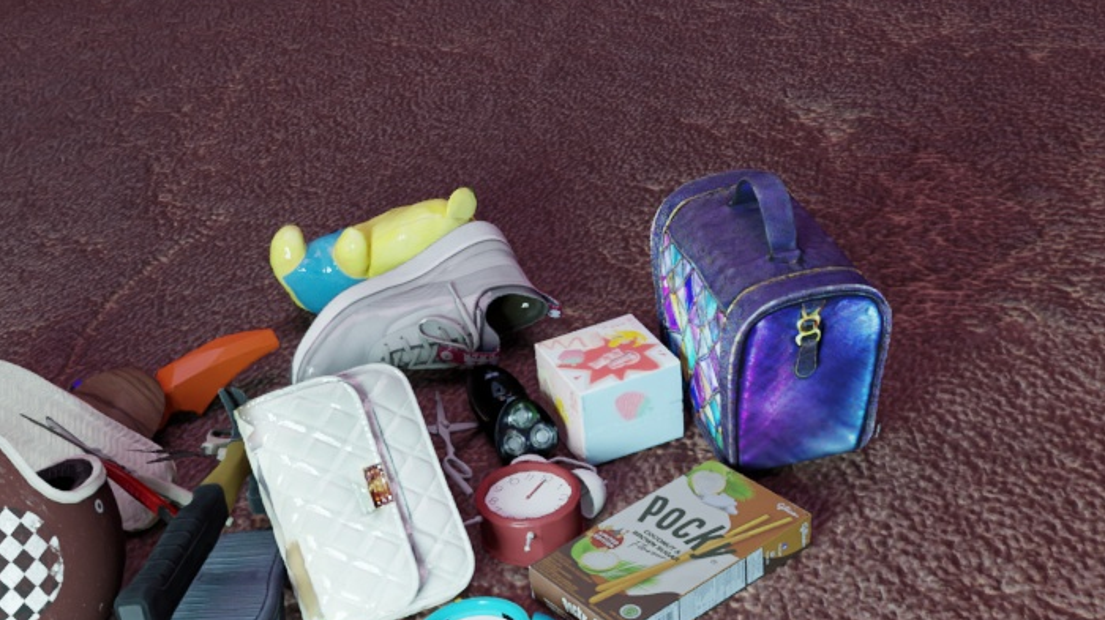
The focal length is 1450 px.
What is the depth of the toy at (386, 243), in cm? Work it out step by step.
Edge pixels: (287, 294), (471, 188)
Actual size across the view ≈ 21.1 cm
Size in pixels = √((471 − 287)² + (294 − 188)²) = 212 px
Distance from the camera = focal length × actual size / size in pixels = 1450 × 21.1 / 212 = 144.3 cm
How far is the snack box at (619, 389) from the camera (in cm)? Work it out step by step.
Edge pixels: (550, 403), (680, 362)
Actual size across the view ≈ 11.5 cm
Size in pixels = √((680 − 550)² + (403 − 362)²) = 136 px
Distance from the camera = focal length × actual size / size in pixels = 1450 × 11.5 / 136 = 122.6 cm
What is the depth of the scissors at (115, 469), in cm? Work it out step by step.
Edge pixels: (20, 414), (190, 502)
Actual size across the view ≈ 15.5 cm
Size in pixels = √((190 − 20)² + (502 − 414)²) = 191 px
Distance from the camera = focal length × actual size / size in pixels = 1450 × 15.5 / 191 = 117.7 cm
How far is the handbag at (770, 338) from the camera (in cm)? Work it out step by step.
Edge pixels: (761, 170), (761, 471)
Actual size across the view ≈ 24.0 cm
Size in pixels = 471 − 170 = 301 px
Distance from the camera = focal length × actual size / size in pixels = 1450 × 24.0 / 301 = 115.6 cm
